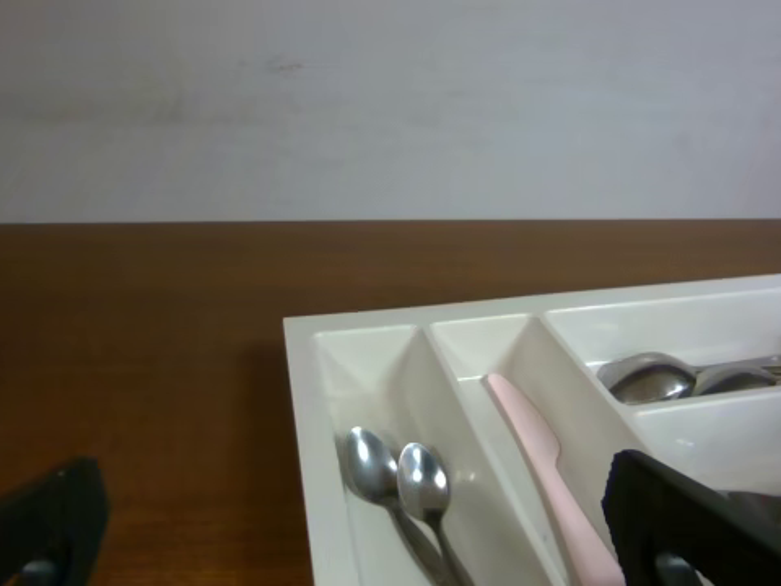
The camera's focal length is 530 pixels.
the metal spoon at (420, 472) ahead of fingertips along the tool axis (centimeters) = 13.9
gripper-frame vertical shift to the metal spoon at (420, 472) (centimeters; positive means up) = -13.6
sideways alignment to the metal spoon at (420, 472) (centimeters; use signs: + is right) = +3.3
